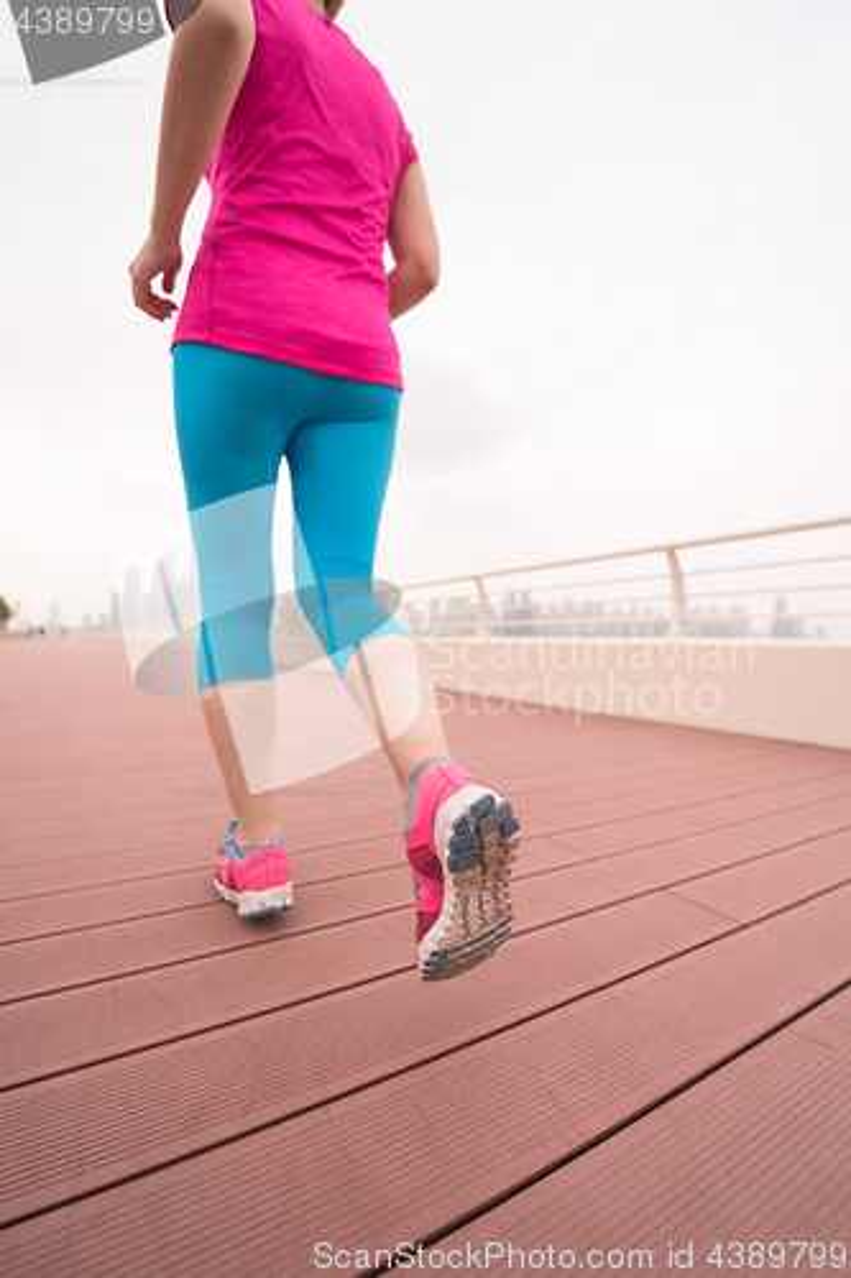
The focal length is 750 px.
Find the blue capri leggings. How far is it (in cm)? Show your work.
Pixel: (244, 499)
Edge pixels: (267, 359), (272, 678)
Size in the image = √((272 - 267)² + (678 - 359)²) = 319 px
Actual size ≈ 47.2 cm
Depth = focal length · actual size / size in the image = 750 · 47.2 / 319 = 111.0 cm
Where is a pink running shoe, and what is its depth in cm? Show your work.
Pixel: (458, 865)
Edge pixels: (451, 760), (463, 970)
Size in the image = √((463 - 451)² + (970 - 760)²) = 210 px
Actual size ≈ 23.9 cm
Depth = focal length · actual size / size in the image = 750 · 23.9 / 210 = 85.4 cm
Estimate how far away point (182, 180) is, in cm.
102.1
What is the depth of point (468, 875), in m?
0.84
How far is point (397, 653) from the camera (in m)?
1.01
